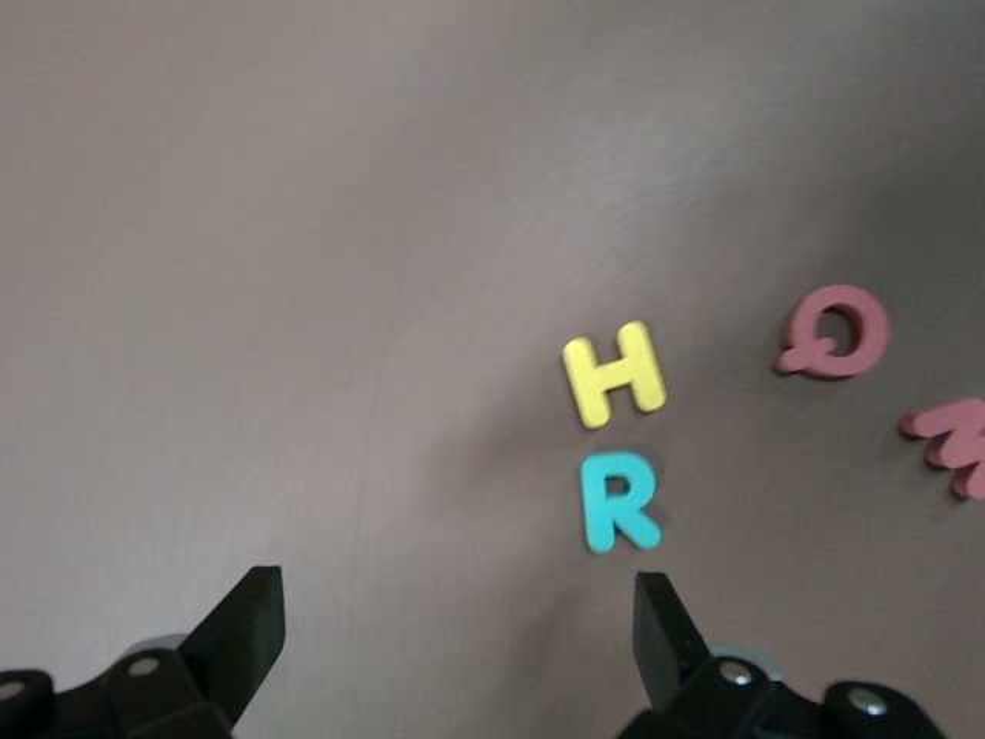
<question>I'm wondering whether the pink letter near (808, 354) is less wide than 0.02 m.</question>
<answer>no</answer>
